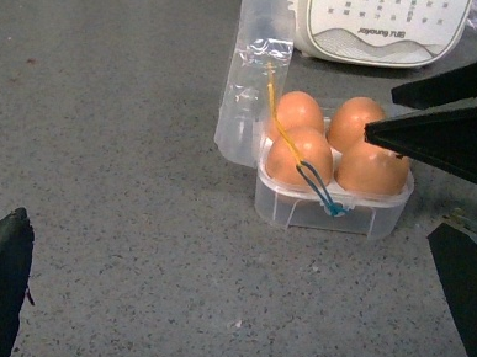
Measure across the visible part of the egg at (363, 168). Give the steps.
Actual size ≈ 4.1 cm
Endpoints: (341, 160), (404, 183)
Size in pixels = √((404 - 341)² + (183 - 160)²) = 67 px
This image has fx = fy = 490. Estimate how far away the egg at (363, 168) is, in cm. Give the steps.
Distance = focal length × actual size / size in pixels = 490 × 4.1 / 67 = 30.0 cm
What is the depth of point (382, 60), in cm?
51.1
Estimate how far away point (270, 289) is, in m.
0.28
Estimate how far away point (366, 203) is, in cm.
30.3
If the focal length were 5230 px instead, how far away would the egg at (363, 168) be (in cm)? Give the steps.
Distance = focal length × actual size / size in pixels = 5230 × 4.1 / 67 = 320.0 cm
